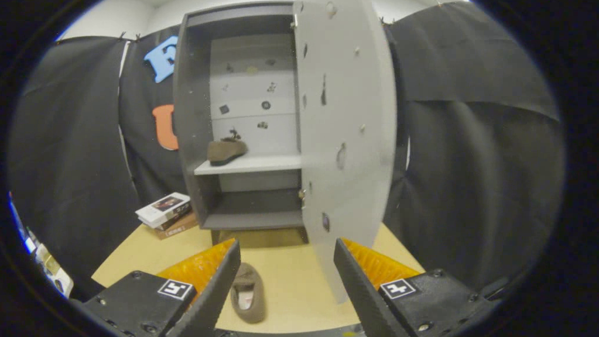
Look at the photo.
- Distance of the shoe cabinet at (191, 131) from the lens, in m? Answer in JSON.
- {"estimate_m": 0.524}
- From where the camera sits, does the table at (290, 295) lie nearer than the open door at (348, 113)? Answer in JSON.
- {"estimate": false}
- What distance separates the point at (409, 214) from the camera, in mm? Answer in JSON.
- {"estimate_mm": 1085}
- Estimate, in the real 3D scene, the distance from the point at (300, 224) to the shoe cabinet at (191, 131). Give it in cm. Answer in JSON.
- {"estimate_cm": 50.5}
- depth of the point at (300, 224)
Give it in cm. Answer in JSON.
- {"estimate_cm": 61.1}
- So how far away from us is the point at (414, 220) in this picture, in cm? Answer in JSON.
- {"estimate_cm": 103.8}
